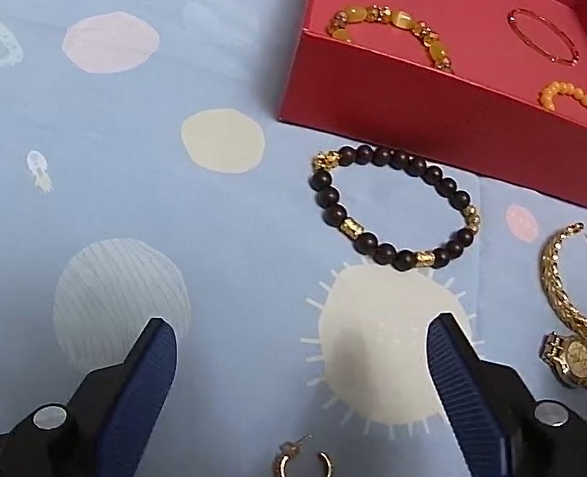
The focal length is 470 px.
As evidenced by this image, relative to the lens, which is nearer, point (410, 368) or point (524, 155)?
point (410, 368)

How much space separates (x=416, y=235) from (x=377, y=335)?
0.153 feet

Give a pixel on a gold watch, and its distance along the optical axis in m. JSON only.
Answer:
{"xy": [585, 363], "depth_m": 0.167}

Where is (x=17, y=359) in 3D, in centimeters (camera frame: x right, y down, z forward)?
(-8.8, 4.0, 12.9)

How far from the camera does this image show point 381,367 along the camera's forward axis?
0.155m

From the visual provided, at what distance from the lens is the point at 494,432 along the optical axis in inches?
3.03

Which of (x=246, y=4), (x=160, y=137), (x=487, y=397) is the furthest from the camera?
(x=246, y=4)

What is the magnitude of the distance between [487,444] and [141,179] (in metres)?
0.144

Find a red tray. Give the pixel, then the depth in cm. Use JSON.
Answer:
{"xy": [480, 137], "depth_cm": 18.3}

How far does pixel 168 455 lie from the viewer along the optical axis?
128 millimetres

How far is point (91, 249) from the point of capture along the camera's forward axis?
0.498 feet

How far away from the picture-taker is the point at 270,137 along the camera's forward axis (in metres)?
0.191

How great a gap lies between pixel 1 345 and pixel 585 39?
429mm

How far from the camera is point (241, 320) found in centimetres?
15.3

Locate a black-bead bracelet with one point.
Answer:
[392,206]

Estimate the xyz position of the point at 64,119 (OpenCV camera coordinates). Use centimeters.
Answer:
(-9.5, -4.7, 17.4)

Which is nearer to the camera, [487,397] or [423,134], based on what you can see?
[487,397]

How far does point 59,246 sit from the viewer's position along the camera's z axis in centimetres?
15.0

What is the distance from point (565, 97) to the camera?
0.842 feet

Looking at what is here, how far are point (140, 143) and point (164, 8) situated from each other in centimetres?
9.1
